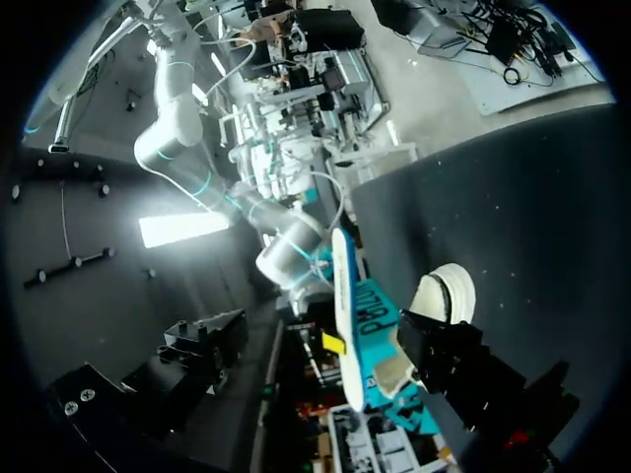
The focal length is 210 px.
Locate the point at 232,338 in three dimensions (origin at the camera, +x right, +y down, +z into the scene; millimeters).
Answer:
(-46, 47, 89)

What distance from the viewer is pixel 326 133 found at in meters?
3.211

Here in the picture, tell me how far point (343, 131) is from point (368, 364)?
317.8cm

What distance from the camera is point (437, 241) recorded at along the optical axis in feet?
0.912

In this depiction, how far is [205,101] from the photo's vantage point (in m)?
3.162

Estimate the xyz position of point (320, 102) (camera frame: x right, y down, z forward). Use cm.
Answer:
(-4.4, -160.9, 197.3)

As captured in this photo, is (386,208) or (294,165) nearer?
(386,208)

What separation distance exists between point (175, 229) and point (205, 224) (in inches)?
30.59

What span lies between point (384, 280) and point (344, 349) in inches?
17.47

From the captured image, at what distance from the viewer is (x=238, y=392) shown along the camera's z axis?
8.725ft

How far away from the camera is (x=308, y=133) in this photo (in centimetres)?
367.5

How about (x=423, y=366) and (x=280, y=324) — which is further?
(x=280, y=324)

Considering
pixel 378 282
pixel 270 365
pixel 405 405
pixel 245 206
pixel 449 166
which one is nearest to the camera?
pixel 449 166

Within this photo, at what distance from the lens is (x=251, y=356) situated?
3.764 metres

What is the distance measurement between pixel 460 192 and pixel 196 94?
471.6 centimetres

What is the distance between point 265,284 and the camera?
6.503 meters

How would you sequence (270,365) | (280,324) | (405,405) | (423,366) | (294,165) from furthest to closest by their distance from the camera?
(280,324)
(294,165)
(270,365)
(405,405)
(423,366)

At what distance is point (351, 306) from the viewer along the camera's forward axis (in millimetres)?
200

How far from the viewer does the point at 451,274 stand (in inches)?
8.85

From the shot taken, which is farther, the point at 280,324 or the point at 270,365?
the point at 280,324

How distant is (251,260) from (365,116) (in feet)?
18.074

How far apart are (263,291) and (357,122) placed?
582.2 cm

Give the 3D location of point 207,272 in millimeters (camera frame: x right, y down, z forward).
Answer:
(-2522, 602, 3958)
